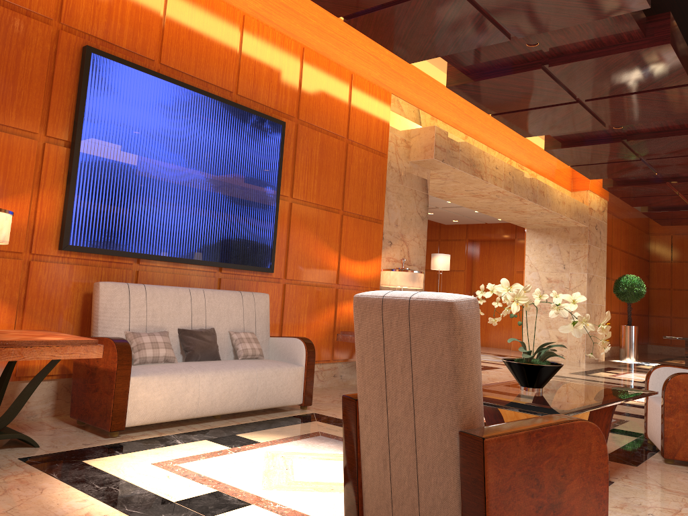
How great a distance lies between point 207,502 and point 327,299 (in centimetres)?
368

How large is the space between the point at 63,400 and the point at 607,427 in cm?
352

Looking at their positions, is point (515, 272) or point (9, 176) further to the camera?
point (515, 272)

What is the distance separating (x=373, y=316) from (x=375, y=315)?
0.06 feet

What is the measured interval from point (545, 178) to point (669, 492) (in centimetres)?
866

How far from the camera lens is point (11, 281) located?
3.83 meters

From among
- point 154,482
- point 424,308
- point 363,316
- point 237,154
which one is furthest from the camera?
point 237,154

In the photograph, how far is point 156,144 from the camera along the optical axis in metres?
4.61

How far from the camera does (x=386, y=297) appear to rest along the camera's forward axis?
79.1 inches

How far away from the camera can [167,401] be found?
385 centimetres

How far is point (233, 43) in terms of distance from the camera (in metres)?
5.30

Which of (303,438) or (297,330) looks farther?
(297,330)

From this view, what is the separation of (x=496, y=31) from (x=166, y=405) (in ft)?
12.9

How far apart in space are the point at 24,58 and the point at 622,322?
14.9 meters

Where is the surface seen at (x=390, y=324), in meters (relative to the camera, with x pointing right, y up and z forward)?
(0.15, -0.30, 1.98)

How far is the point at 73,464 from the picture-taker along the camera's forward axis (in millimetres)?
3025

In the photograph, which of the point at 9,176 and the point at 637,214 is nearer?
the point at 9,176

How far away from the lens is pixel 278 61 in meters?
5.74

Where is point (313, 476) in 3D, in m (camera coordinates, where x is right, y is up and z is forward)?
(-0.16, -1.26, 3.11)

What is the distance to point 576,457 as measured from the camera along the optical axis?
183 centimetres

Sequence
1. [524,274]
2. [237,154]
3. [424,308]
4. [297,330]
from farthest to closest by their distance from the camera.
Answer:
1. [524,274]
2. [297,330]
3. [237,154]
4. [424,308]

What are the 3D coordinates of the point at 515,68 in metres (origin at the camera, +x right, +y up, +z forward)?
(1.72, 1.66, 5.95)

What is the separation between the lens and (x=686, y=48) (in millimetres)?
5670
